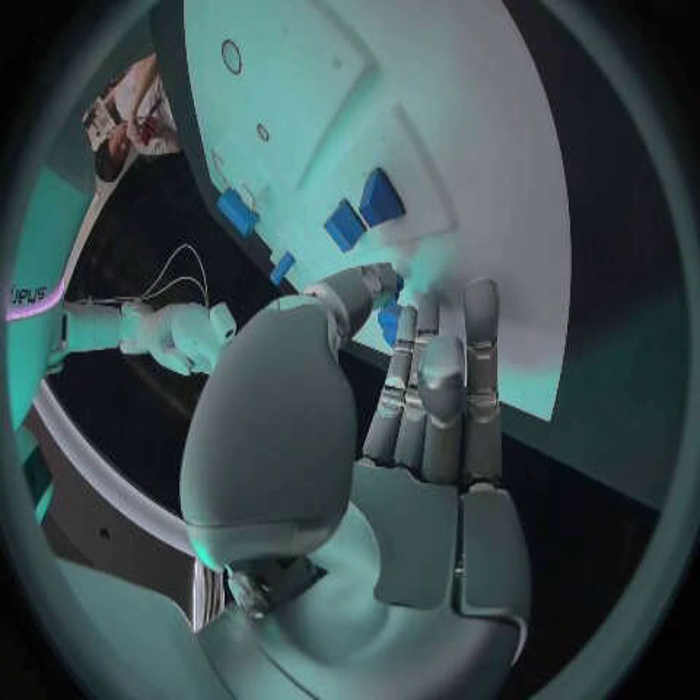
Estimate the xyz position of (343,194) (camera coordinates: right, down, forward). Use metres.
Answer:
(-0.006, -0.077, 0.108)

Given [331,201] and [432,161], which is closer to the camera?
[432,161]

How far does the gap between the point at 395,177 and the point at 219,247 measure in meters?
0.67

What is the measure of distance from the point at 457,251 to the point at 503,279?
2.8 cm

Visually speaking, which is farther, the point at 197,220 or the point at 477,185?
the point at 197,220

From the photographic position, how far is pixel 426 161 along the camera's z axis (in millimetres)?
66

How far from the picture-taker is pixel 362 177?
0.09 m

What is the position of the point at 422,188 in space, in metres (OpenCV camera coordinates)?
(0.031, -0.058, 0.074)

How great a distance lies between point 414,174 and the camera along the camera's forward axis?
7.1 centimetres

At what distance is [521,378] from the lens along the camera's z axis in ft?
0.39

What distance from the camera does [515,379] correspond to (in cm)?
12.5

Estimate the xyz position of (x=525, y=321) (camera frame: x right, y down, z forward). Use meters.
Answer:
(0.098, -0.013, 0.086)

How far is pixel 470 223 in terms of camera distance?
0.08 metres

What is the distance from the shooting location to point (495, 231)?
0.225ft

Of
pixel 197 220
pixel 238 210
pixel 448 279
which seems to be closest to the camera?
pixel 448 279

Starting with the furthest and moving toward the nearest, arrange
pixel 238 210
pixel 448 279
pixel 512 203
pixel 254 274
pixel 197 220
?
pixel 254 274 → pixel 197 220 → pixel 238 210 → pixel 448 279 → pixel 512 203

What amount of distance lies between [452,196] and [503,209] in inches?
0.91

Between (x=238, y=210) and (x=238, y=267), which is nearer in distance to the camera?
(x=238, y=210)

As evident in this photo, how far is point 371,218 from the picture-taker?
8.5cm

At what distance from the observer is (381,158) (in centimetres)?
7.4

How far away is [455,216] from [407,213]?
2.4cm

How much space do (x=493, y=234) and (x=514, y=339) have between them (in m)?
0.06

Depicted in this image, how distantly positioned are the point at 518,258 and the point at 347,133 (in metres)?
0.09
